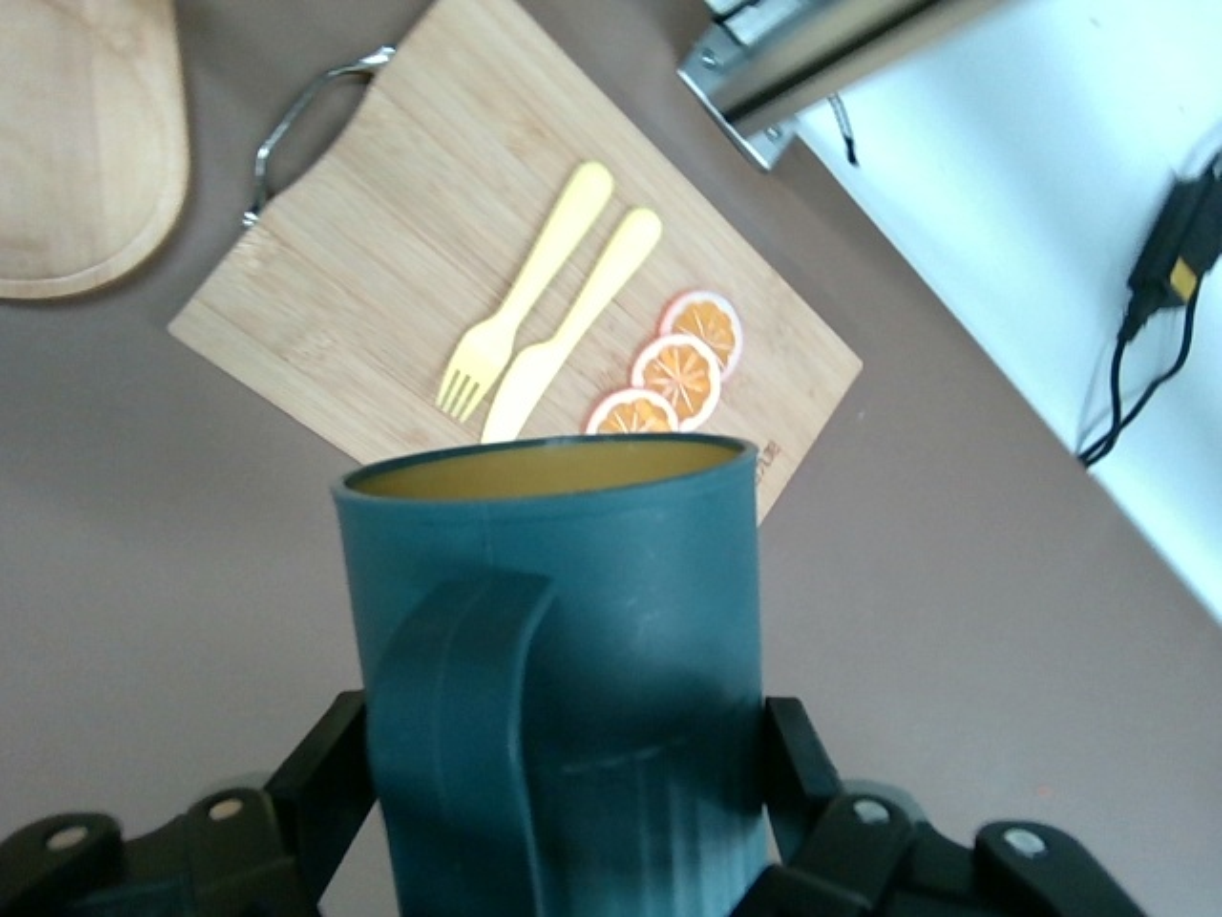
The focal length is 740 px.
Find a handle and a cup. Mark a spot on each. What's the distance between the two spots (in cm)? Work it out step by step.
Handle: pixel (587, 191), depth ≈ 39.7 cm
Cup: pixel (554, 591), depth ≈ 10.9 cm
Offset across the image ≈ 16.6 cm
Depth offset = 39.7 - 10.9 = 28.8 cm
Distance = √(offset across the image² + depth offset²) = √(16.6² + 28.8²) = 33.2 cm
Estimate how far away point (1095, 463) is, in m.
0.628
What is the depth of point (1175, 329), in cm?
65.3
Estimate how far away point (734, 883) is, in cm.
13.4
